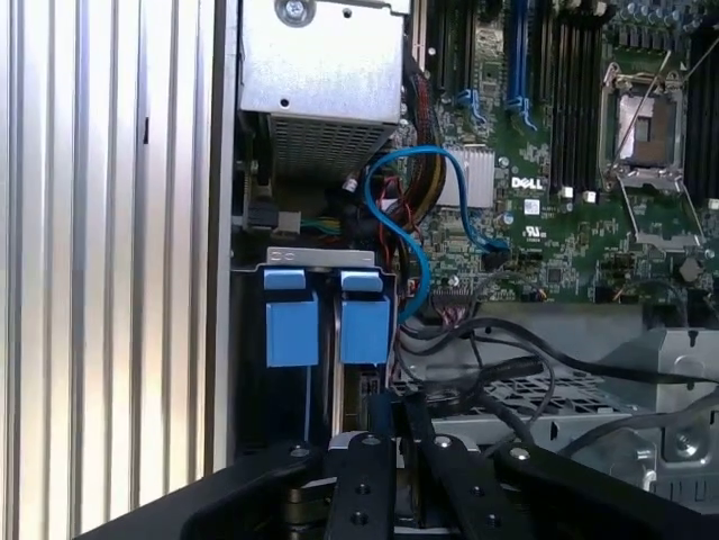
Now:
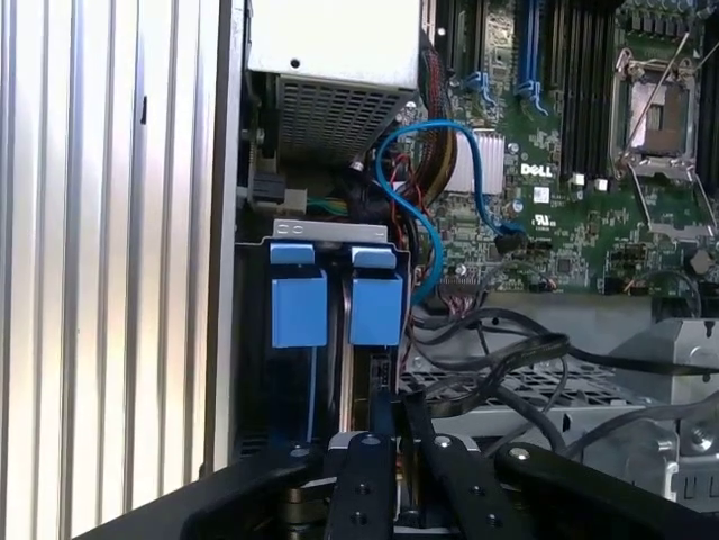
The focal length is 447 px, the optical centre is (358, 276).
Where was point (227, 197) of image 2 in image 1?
[223, 226]
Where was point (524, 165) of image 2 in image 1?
[514, 179]
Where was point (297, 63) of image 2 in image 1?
[286, 102]
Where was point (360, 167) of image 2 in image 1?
[352, 186]
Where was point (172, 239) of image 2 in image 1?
[174, 255]
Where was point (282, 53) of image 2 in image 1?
[272, 93]
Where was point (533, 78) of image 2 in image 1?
[522, 94]
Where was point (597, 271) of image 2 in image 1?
[587, 280]
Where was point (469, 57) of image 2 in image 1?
[459, 75]
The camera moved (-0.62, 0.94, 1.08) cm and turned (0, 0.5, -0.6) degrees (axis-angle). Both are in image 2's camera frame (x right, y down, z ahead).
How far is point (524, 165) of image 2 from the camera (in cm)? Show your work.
Same point in image 1: (514, 179)
Lens distortion: small
Without the rotation = (514, 179) rotated by (0, -0.5, 0.6) degrees = (511, 181)
Shift in y = 181 - 165 = 16 px
Pixels from centre = 181 - 276 = -95 px
Depth = (focal length * move down - pixels from centre * move ahead) / shift = (447 * 0.94 - (-95) * 1.08) / 16 = (420.18 - (-102.6)) / 16 = 522.78 / 16 = 32.7 cm
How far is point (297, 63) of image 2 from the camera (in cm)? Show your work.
Same point in image 1: (286, 102)
Lens distortion: small
Without the rotation = (286, 102) rotated by (0, -0.5, 0.6) degrees = (284, 101)
Shift in y = 101 - 63 = 38 px
Pixels from centre = 101 - 276 = -175 px
Depth = (focal length * move down - pixels from centre * move ahead) / shift = (447 * 0.94 - (-175) * 1.08) / 38 = (420.18 - (-189)) / 38 = 609.18 / 38 = 16.0 cm
